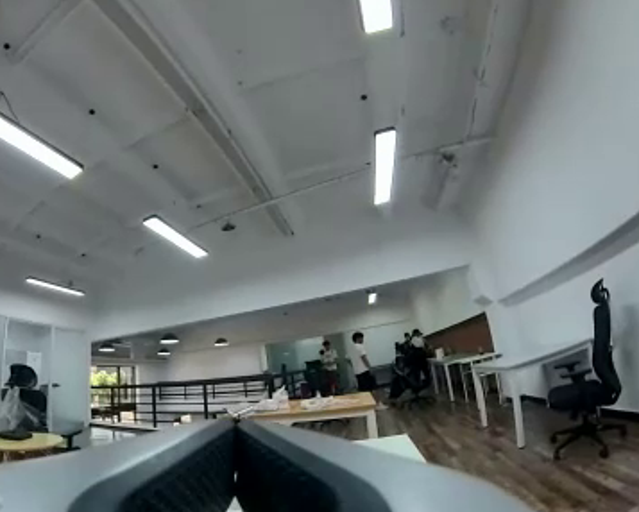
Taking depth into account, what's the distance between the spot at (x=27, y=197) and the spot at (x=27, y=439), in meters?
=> They're about 3.461 meters apart.
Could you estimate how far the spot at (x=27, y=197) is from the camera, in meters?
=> Roughly 2.336 meters from the viewpoint.
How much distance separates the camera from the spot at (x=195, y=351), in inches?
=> Depth: 199.6 inches.
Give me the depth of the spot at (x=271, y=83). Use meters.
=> Depth: 2.259 meters.
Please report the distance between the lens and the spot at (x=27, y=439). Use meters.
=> Its depth is about 0.743 meters.
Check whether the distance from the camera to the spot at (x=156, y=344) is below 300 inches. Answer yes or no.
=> Yes
